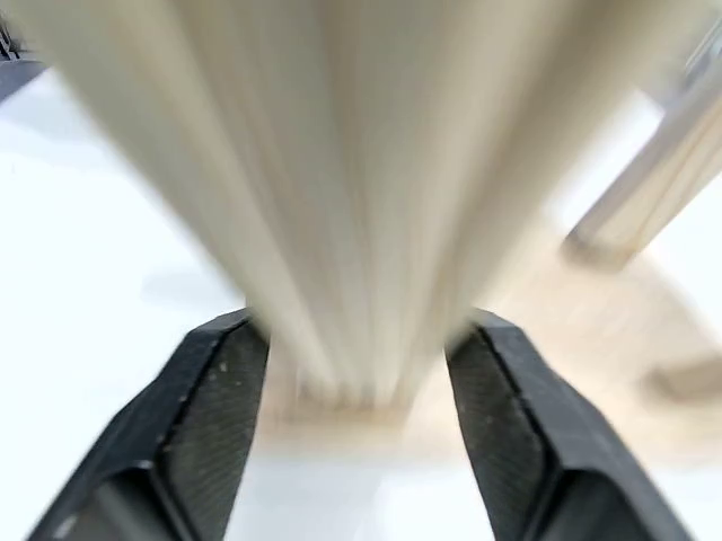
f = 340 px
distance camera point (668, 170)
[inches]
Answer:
6.8 inches
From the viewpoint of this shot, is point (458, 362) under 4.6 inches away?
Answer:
yep
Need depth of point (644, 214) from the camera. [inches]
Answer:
7.5 inches
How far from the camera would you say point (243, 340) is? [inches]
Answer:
2.9 inches
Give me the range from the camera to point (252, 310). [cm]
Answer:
7.7 centimeters
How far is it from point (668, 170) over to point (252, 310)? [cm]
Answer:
21.6 centimeters
